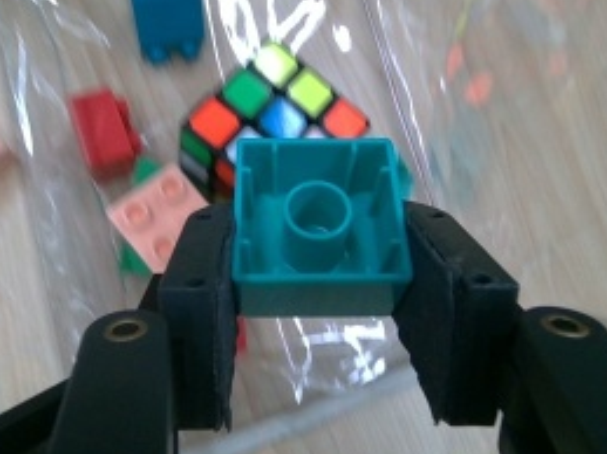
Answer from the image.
(1) Of the blue brick at [167, 3] and the pink brick at [151, 216], which has the smaller depth?
Solution: the pink brick
(2) whats closer to the camera the spot at [183, 450] or the spot at [481, 57]
Solution: the spot at [183, 450]
(3) How far from the camera would you say the colour cube at [275, 101] is?
Solution: around 7.8 inches
(4) Depth check: which is nearer the camera, the spot at [90, 307] or the spot at [390, 3]?
Solution: the spot at [90, 307]
(5) Between the red brick at [104, 134] and the spot at [570, 108], which is nearer the lens?
Solution: the red brick at [104, 134]
(6) Need depth of the spot at [364, 436] from the camera.
Solution: around 9.7 inches
